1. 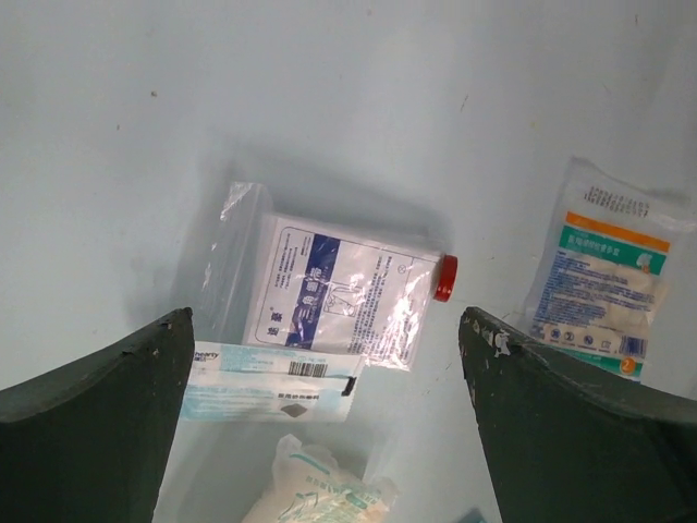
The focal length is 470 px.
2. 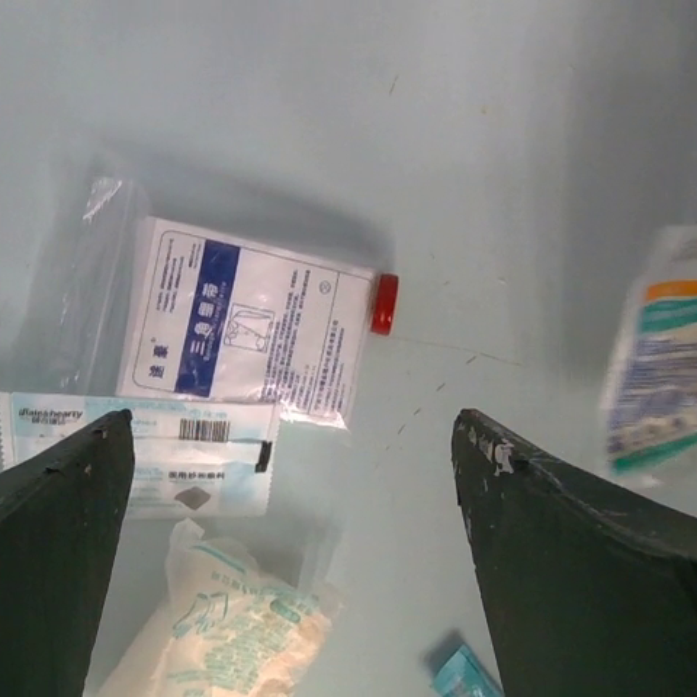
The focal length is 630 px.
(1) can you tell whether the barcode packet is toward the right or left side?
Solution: left
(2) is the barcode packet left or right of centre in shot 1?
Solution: right
